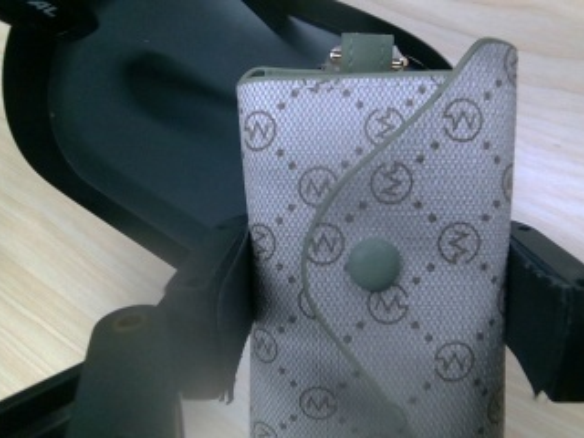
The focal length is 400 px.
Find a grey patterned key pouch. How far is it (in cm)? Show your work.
Position in the image: (378, 150)
Opposite edges: (252, 236), (508, 236)
Span in pixels = 508 - 252 = 256 px
True span ≈ 5.3 cm
Depth = focal length * true span / span in pixels = 400 * 5.3 / 256 = 8.3 cm
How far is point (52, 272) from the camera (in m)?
0.263
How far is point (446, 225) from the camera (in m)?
0.077
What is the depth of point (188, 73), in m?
0.235
